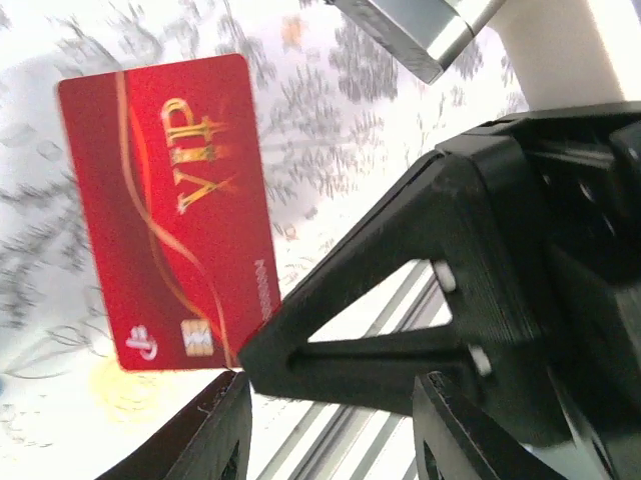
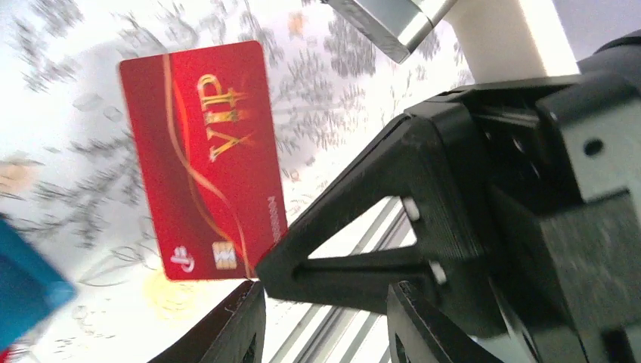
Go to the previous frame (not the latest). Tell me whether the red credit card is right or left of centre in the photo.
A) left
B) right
A
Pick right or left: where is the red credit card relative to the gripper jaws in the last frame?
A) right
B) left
B
